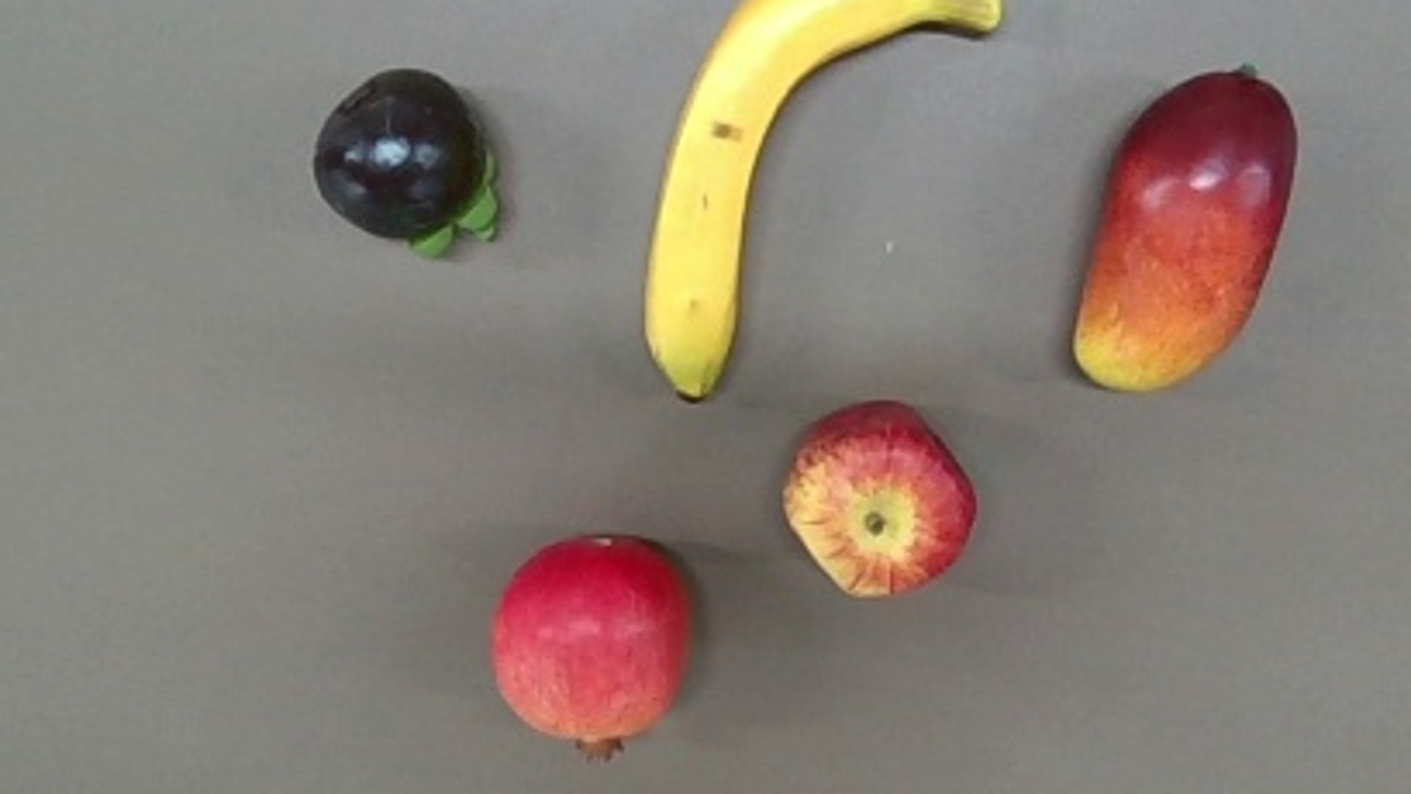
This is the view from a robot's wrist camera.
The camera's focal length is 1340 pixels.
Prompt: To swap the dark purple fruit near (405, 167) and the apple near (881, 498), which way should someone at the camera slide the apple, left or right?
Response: left

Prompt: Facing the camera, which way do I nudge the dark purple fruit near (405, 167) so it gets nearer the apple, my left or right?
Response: left

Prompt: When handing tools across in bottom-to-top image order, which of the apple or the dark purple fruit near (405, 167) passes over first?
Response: the apple

